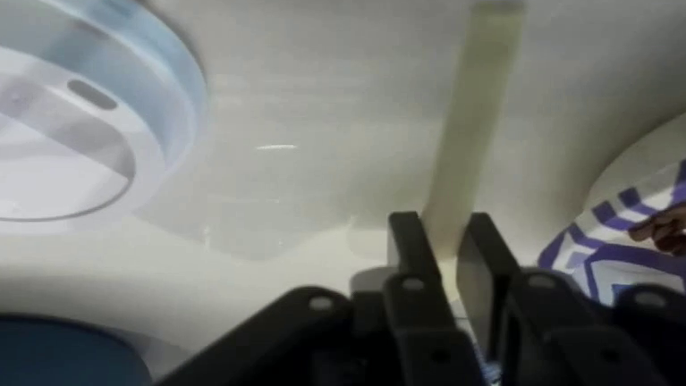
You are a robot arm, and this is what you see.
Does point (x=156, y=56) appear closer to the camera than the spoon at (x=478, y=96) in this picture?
yes
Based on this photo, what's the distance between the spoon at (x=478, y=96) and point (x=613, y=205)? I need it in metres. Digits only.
0.044
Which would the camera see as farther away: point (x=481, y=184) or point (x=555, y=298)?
point (x=481, y=184)
